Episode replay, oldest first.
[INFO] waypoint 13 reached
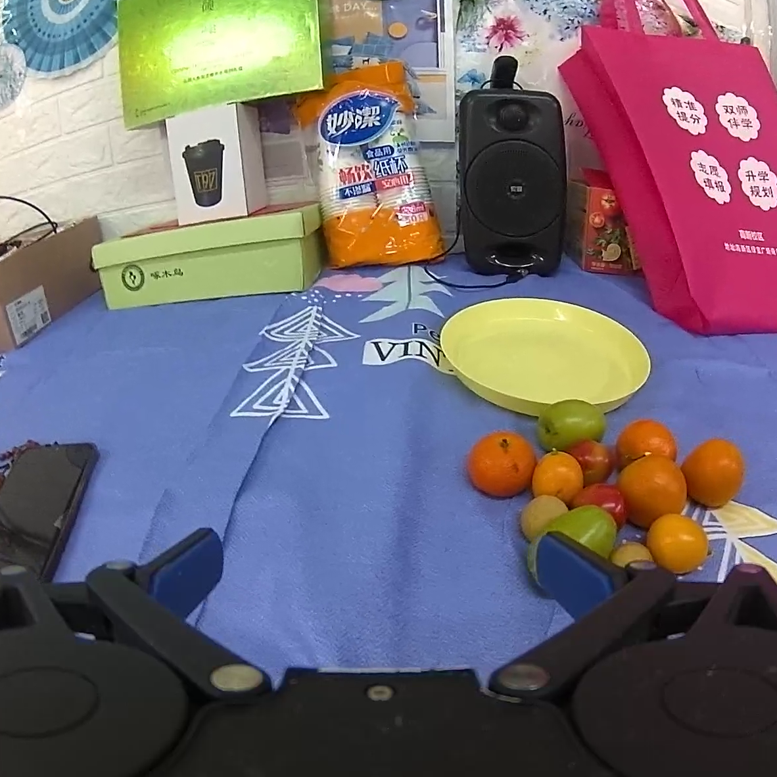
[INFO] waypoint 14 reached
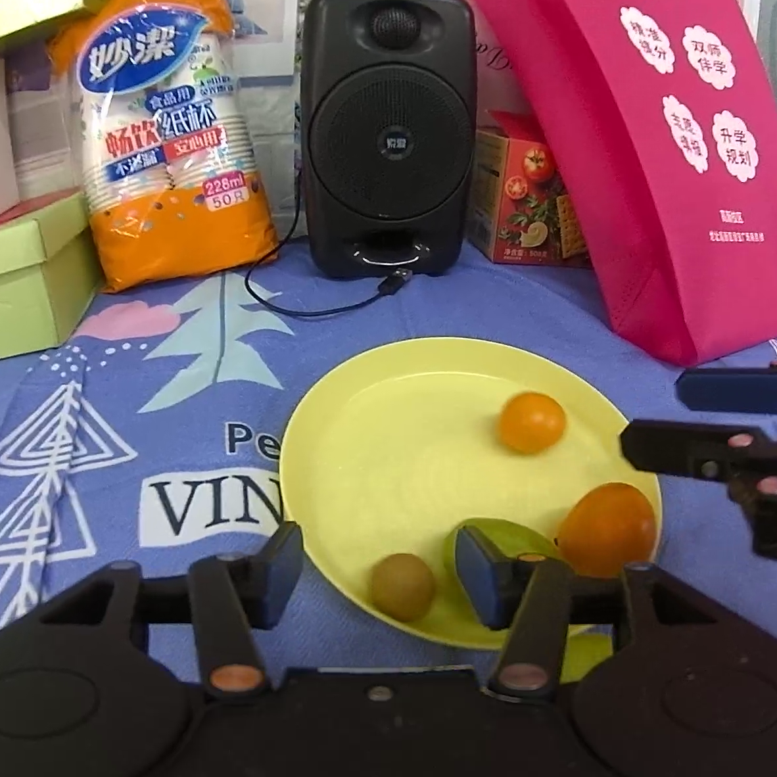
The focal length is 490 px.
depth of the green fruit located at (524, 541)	17 cm
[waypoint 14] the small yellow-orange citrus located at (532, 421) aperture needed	3 cm
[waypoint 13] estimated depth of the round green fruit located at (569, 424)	29 cm
